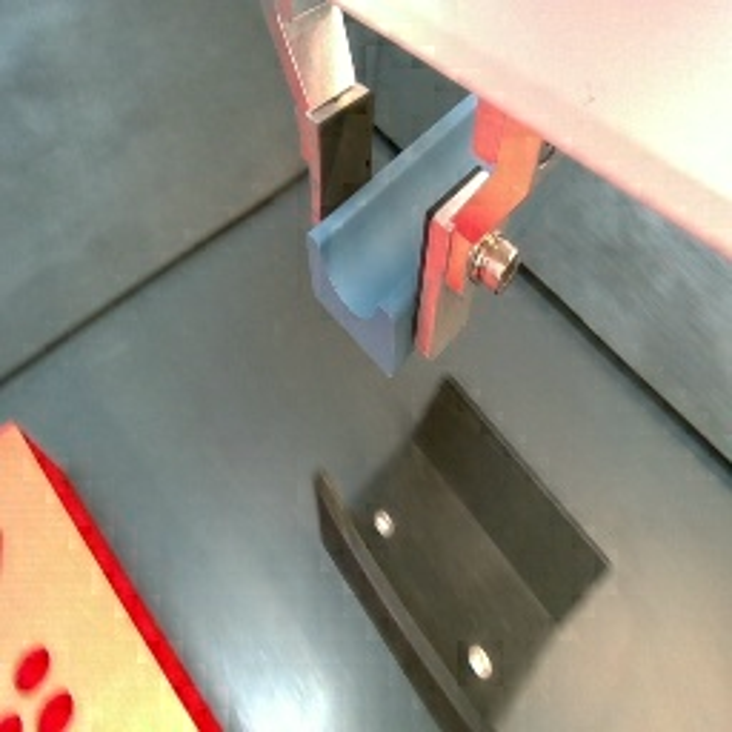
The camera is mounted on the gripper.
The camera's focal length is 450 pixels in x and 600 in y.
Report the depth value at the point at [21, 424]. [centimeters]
30.1

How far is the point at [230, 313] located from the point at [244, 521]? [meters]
0.126

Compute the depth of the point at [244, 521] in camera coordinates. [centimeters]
27.7

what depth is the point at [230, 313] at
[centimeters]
34.3

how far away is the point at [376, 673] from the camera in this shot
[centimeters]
24.4

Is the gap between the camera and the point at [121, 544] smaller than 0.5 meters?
yes

